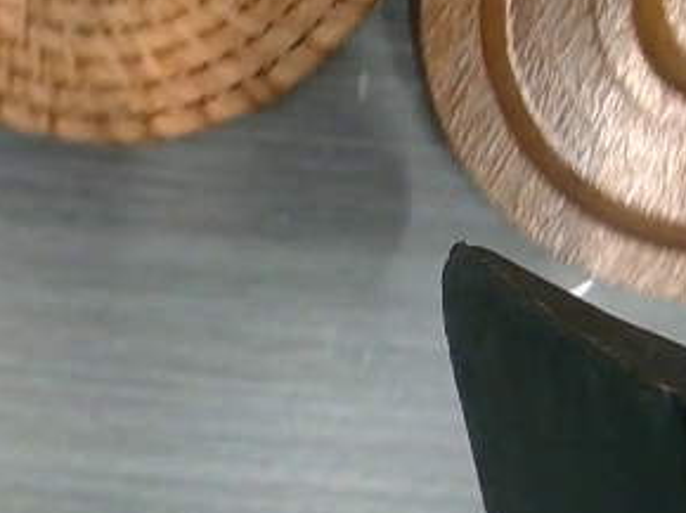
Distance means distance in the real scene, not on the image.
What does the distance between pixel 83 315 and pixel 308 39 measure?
2.69 inches

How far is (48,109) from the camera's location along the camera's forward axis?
6.03 inches

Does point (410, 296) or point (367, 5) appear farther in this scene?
point (410, 296)

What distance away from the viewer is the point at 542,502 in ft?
0.386

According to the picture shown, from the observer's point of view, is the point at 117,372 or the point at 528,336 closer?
the point at 528,336

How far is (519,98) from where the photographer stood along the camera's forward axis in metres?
0.157

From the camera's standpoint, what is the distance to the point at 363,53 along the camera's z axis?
0.525 ft

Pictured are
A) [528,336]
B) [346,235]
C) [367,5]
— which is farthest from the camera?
[346,235]

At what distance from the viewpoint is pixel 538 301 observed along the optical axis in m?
0.120

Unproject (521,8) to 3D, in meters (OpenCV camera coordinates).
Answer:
(0.028, -0.039, 0.149)

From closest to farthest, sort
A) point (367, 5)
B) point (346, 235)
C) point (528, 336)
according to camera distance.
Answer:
point (528, 336) → point (367, 5) → point (346, 235)

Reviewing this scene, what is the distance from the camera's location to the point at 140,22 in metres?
0.148

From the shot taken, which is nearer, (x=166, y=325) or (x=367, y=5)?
(x=367, y=5)

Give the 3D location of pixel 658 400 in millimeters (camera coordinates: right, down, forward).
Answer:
(28, 13, 91)

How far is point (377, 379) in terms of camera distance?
185 millimetres

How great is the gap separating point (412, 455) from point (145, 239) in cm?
6.9

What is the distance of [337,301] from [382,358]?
0.049 ft

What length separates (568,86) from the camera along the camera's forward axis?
156mm

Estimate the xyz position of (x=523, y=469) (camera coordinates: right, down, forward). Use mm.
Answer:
(22, 26, 123)

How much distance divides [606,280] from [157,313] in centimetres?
8.3

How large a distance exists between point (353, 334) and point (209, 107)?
0.053m

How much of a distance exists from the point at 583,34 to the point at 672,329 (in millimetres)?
63

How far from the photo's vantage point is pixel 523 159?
0.536ft
